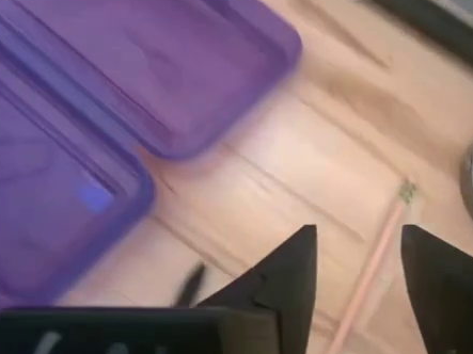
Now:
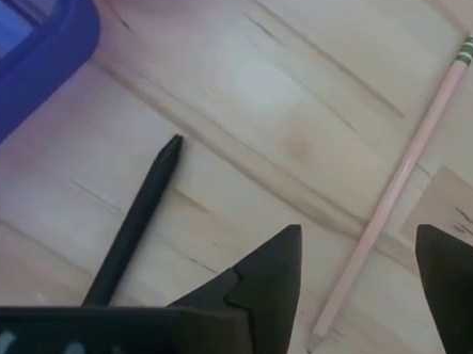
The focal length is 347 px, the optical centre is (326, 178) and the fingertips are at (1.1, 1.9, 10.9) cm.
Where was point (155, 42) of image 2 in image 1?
[189, 198]
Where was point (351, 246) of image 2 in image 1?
[329, 342]
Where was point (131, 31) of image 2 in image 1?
[174, 192]
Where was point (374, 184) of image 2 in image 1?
[344, 293]
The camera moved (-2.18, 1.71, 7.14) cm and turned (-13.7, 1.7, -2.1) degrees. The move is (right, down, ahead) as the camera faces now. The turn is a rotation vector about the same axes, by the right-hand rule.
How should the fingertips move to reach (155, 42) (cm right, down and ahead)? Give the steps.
Same point in image 1: (189, 198)
Lens distortion: small
Without the rotation = (189, 198) rotated by (13.7, -1.7, 2.1) degrees = (175, 109)
Parallax in y = 109 − 42 = 67 px
Pixels from centre = 109 − 178 = -69 px
Depth = (focal length × move down − pixels from centre × move ahead) / parallax = (347 × 1.71 − (-69) × 7.14) / 67 = (593.37 − (-492.66)) / 67 = 1086.03 / 67 = 16.2 cm
Right of the camera = (x − centre x) × depth / focal length = (155 − 326) × 16.2 / 347 = -8.0 cm
Down from the camera = (y − centre y) × depth / focal length = (42 − 178) × 16.2 / 347 = -6.3 cm
Offset = (right, down, depth) − fingertips = (-8.0, -6.3, 16.2) − (1.1, 1.9, 10.9) = (-9.1, -8.2, 5.3) cm
Between the fingers? no
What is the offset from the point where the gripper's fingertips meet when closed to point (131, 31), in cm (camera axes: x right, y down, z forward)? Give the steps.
Same point in image 1: (174, 192)
Lens distortion: small
Without the rotation = (174, 192) rotated by (13.7, -1.7, 2.1) degrees = (159, 102)
Parallax in y = 102 − 31 = 71 px
Pixels from centre = 102 − 178 = -76 px
Depth = (focal length × move down − pixels from centre × move ahead) / parallax = (347 × 1.71 − (-76) × 7.14) / 71 = (593.37 − (-542.64)) / 71 = 1136.01 / 71 = 16.0 cm
Right of the camera = (x − centre x) × depth / focal length = (131 − 326) × 16.0 / 347 = -9.0 cm
Down from the camera = (y − centre y) × depth / focal length = (31 − 178) × 16.0 / 347 = -6.8 cm
Offset = (right, down, depth) − fingertips = (-9.0, -6.8, 16.0) − (1.1, 1.9, 10.9) = (-10.1, -8.7, 5.1) cm
Between the fingers? no
